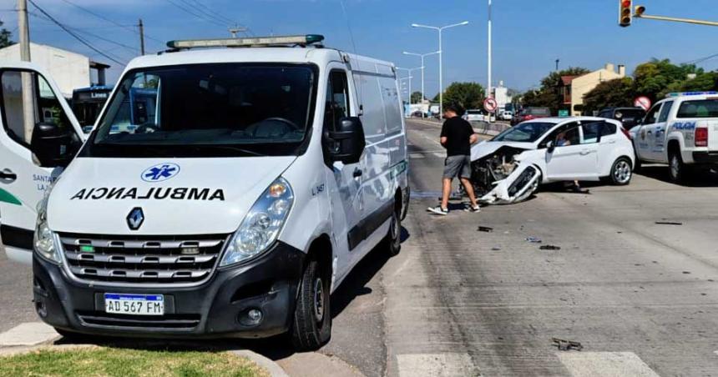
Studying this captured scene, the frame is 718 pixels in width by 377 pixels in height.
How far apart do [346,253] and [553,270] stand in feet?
10.3

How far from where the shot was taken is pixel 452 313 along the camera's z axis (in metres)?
6.20

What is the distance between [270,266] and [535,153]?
35.0 feet

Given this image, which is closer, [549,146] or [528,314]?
[528,314]

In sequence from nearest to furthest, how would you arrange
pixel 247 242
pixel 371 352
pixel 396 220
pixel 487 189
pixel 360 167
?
1. pixel 247 242
2. pixel 371 352
3. pixel 360 167
4. pixel 396 220
5. pixel 487 189

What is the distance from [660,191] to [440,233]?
7010 millimetres

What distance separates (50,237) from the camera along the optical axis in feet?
15.1

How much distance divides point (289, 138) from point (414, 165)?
17332 mm

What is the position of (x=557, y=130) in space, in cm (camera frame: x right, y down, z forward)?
(419, -123, 1461)

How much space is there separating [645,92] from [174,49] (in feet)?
215

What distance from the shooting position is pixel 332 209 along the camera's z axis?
5.35 meters

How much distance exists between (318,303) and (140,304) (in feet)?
4.46

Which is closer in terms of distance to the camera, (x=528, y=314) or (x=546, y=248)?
(x=528, y=314)

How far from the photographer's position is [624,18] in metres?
25.6

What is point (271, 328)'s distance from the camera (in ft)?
14.8

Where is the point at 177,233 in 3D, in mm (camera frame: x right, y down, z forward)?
(-1137, 285, 4328)

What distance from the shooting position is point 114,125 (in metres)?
5.64

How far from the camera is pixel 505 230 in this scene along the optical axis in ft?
34.7

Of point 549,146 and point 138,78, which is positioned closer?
point 138,78

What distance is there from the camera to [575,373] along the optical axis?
476 centimetres

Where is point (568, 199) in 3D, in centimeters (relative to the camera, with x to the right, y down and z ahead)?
(422, 23, 1395)

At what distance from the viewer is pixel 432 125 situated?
68875 millimetres

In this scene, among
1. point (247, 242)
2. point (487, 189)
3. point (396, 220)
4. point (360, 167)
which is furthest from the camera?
point (487, 189)
